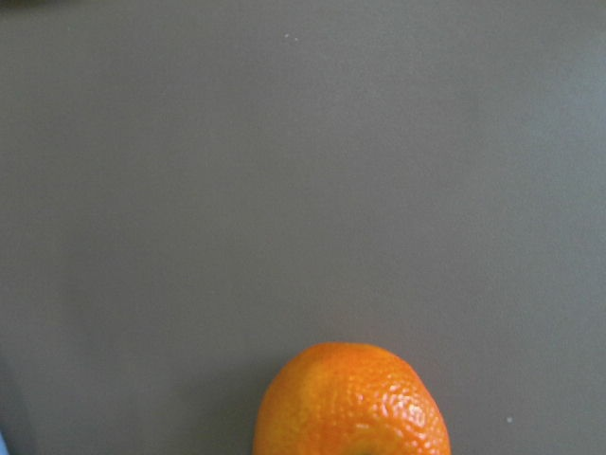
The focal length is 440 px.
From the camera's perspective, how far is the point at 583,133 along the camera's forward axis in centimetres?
20.9

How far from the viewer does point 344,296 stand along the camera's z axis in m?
0.202

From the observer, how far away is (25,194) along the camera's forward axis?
0.212 metres

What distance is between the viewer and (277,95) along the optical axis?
215mm

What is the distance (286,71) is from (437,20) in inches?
3.15

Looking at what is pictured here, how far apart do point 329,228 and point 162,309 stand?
0.086 metres

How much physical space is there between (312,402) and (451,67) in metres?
0.168

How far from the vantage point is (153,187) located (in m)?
0.211

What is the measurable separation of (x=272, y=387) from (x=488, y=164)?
14.1cm

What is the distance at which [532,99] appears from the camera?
0.695ft

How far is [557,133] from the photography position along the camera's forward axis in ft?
0.687

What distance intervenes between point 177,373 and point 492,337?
14.4 cm

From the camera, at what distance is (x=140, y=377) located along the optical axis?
0.656ft

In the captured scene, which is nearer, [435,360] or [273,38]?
[435,360]

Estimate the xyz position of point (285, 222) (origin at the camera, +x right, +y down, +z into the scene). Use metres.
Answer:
(-0.009, -0.002, 0.208)

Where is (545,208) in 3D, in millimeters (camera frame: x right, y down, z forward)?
(113, -8, 205)

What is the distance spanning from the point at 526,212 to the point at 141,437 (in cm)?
20.5

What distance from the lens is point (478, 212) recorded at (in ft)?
0.675

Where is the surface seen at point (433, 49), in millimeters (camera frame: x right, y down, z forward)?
(64, -87, 216)
